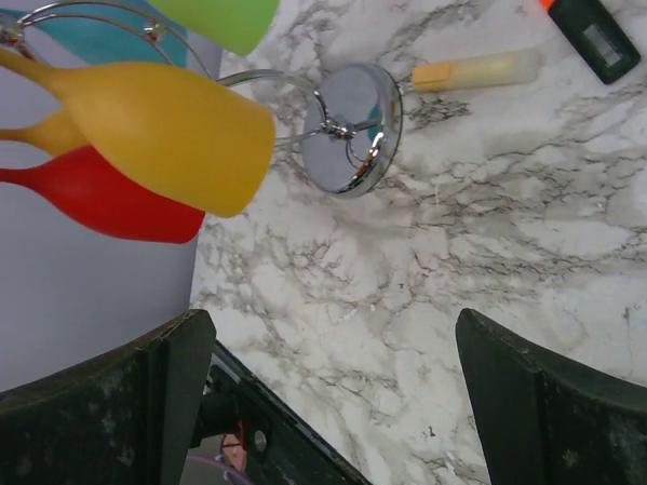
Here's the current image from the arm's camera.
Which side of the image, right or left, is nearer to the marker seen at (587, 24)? right
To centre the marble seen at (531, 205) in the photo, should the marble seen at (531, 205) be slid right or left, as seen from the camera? left
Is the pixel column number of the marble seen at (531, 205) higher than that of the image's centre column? yes
